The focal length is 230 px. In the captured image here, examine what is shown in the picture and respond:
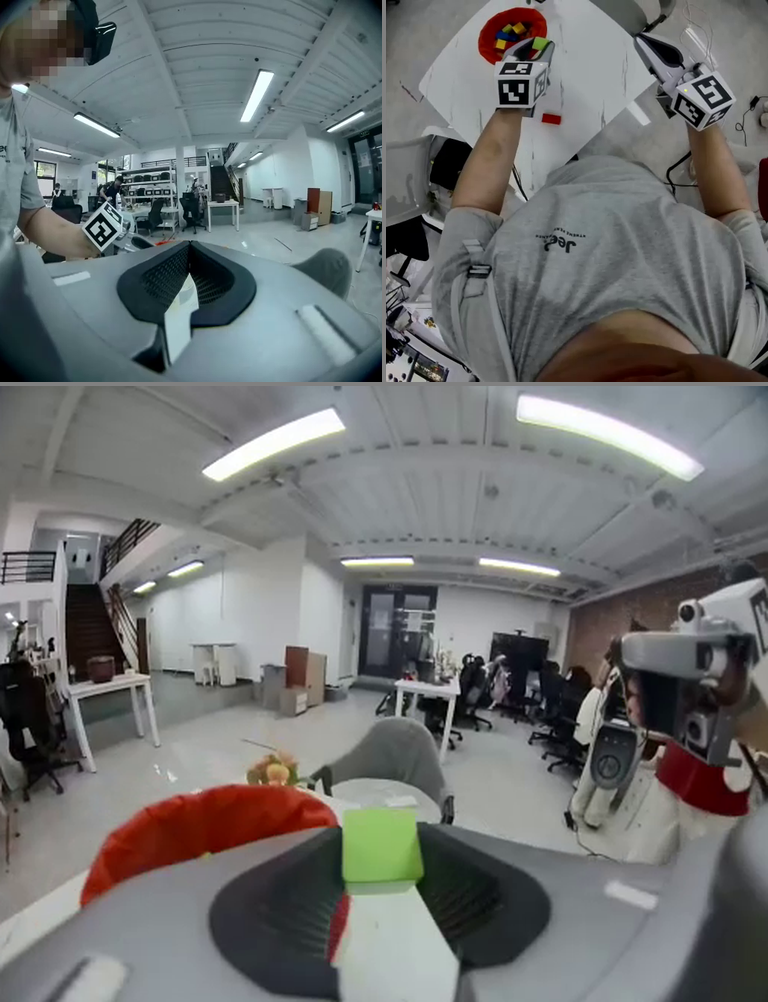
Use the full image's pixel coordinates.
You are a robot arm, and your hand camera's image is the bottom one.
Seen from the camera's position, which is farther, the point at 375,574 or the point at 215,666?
the point at 375,574

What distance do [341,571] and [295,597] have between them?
1470 millimetres

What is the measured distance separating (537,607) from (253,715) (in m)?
5.911

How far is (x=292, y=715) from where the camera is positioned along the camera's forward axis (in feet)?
10.441

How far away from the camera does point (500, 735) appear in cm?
325.9

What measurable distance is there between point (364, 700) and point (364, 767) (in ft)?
11.547

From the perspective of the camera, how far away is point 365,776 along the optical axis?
93.0 cm

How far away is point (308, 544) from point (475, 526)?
2.485 metres

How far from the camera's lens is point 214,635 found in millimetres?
3880

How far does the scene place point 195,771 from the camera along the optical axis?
62.53 inches

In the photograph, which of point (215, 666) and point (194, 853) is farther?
point (215, 666)

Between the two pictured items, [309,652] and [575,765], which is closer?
[575,765]

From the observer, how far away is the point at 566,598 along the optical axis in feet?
13.023

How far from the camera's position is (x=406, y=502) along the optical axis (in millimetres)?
2399

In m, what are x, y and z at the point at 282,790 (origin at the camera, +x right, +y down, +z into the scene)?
(-0.094, 0.089, 0.189)

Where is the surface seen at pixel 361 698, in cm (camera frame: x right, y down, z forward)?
(-46.0, 7.4, 463.1)

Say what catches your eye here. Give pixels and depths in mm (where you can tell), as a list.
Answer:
- green block [381, 843]
- red container [207, 828]: 162 mm

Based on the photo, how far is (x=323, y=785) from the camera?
0.829 metres
